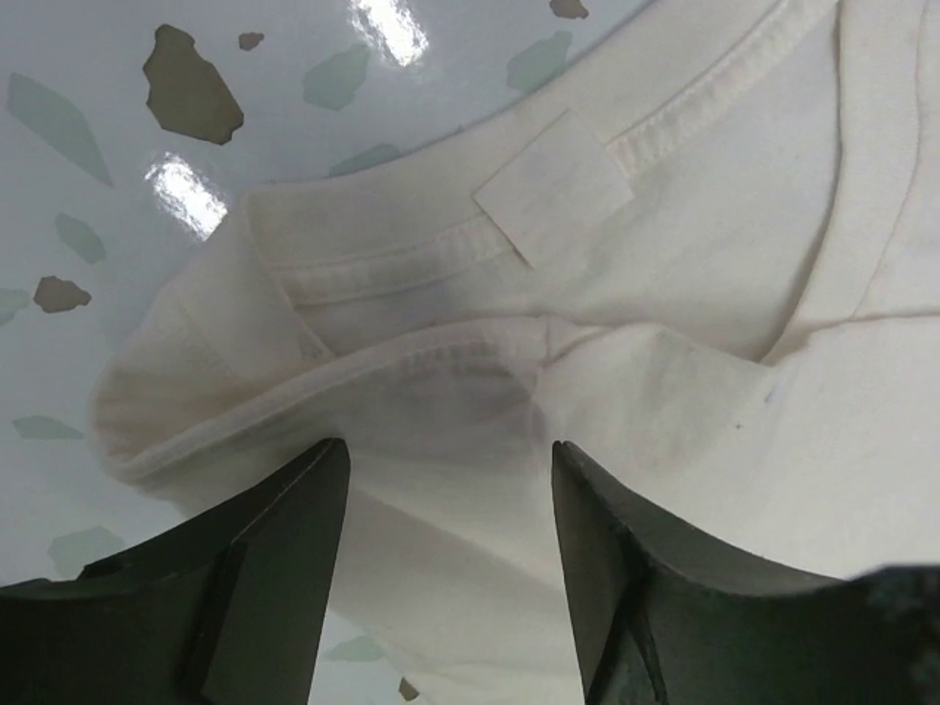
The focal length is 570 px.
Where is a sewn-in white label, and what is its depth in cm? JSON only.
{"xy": [563, 184], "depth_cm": 13.6}
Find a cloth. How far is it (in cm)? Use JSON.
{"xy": [667, 268], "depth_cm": 15.0}
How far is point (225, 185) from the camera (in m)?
0.126
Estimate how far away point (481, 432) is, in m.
0.153
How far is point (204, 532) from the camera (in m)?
0.086
